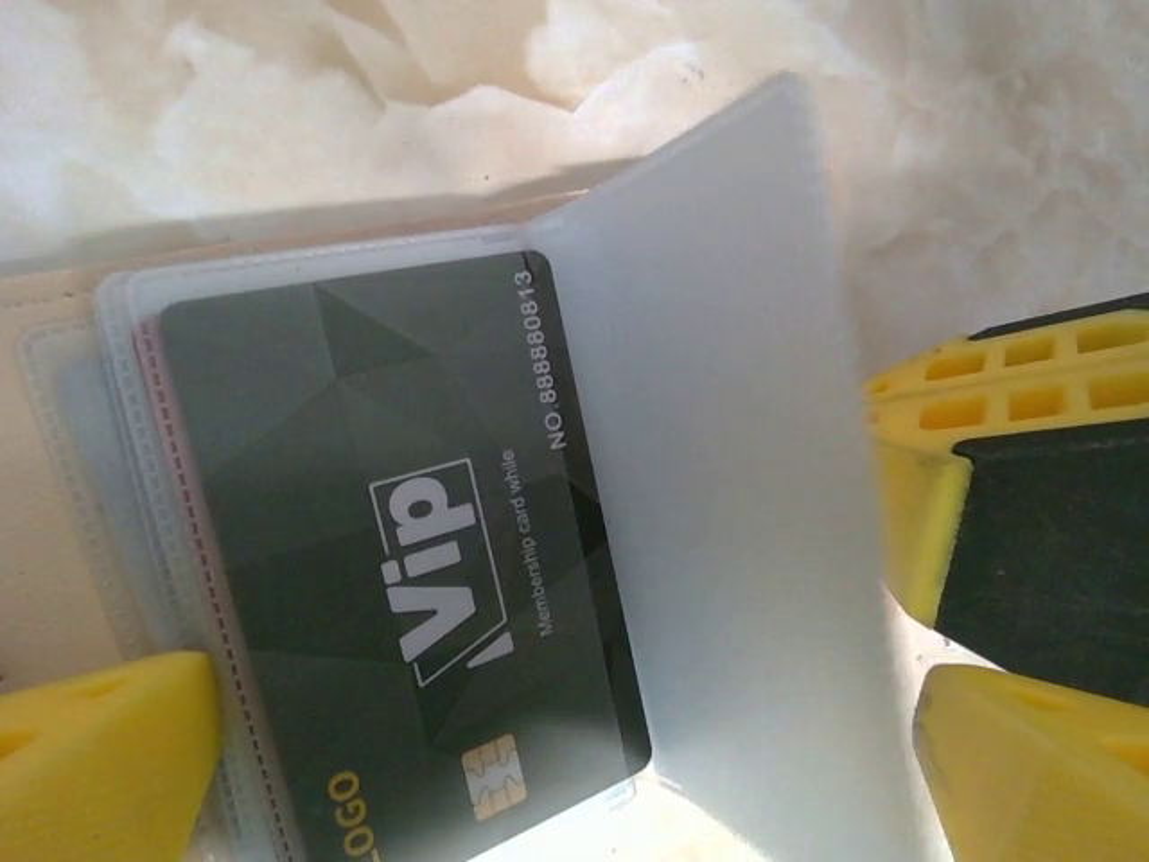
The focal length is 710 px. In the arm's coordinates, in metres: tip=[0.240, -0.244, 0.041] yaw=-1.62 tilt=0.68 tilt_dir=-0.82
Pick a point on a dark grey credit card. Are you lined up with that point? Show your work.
Dark grey credit card: pixel (397, 595)
Going straight down, the gripper lands at: (505, 655)
Offset right in the image ≈ -0.018 m
Offset up in the image ≈ 0.011 m
Image right, in the arm's axes = (cos(yaw), sin(yaw)) = (cos(-1.62), sin(-1.62)) = (-0.049, -0.999)
Image up, in the arm's axes = (-sin(yaw), cos(yaw)) = (0.999, -0.049)
Move = offset right × image right + offset up × image up = -0.018 × (-0.049, -0.999) + 0.011 × (0.999, -0.049) = (0.012, 0.017) m
Goal = tip + move = (0.240, -0.244) + (0.012, 0.017) = (0.252, -0.227) m
Length of the move = √(0.012² + 0.017²) = 0.021 m
Lined up (within 0.02 m)? 0.021 ≥ 0.02, so no
